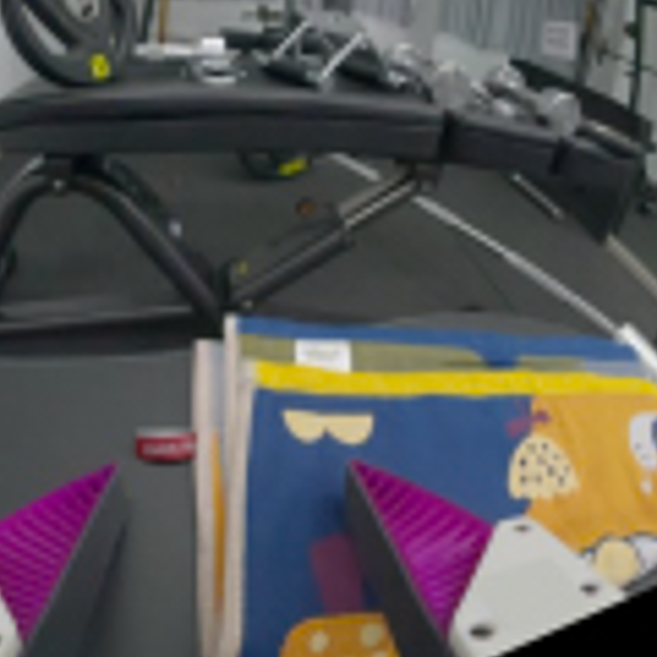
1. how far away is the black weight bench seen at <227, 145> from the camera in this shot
roughly 570 mm
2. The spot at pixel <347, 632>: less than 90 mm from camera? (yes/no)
no
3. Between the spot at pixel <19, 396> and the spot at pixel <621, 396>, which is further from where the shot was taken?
the spot at pixel <621, 396>
